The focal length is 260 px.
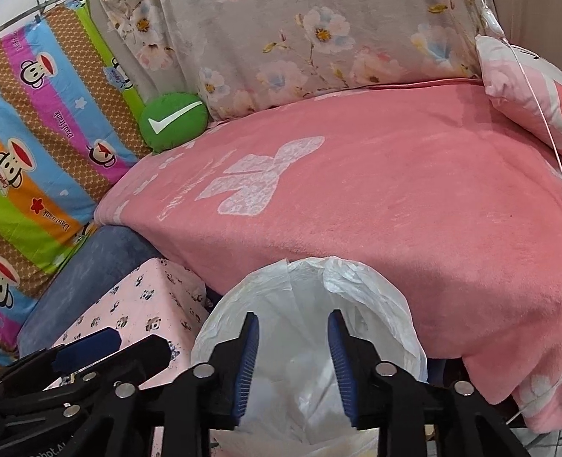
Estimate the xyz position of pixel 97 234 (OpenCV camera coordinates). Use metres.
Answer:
(-0.776, 0.003, 0.922)

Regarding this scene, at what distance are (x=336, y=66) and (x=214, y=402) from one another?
3.008ft

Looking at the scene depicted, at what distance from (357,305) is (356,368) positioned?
23.7 cm

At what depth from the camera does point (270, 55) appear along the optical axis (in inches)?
31.54

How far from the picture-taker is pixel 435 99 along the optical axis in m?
0.52

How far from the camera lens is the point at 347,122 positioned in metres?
0.57

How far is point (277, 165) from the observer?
0.52m

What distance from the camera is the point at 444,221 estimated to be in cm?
26.5

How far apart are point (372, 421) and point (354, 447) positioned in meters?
0.14

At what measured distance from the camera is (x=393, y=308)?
0.761 ft

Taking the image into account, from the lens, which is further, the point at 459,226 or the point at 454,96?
the point at 454,96

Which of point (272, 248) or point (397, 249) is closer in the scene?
point (397, 249)

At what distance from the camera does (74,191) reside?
2.849 feet

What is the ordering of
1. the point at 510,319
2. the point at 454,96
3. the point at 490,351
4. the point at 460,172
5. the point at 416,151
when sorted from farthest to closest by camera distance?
the point at 454,96
the point at 416,151
the point at 460,172
the point at 490,351
the point at 510,319

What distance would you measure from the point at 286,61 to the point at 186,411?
3.221ft

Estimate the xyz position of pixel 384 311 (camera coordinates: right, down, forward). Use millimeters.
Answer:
(103, 81, 240)

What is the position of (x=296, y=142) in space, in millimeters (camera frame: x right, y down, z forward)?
(34, -198, 582)

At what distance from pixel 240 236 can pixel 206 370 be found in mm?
330

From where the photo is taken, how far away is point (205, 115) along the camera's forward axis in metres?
1.16

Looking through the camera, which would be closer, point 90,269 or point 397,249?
point 397,249

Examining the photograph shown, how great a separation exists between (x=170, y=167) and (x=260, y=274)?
0.70m

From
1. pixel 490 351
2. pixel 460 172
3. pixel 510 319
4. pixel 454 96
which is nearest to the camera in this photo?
pixel 510 319

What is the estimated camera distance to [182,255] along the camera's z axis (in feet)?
1.95
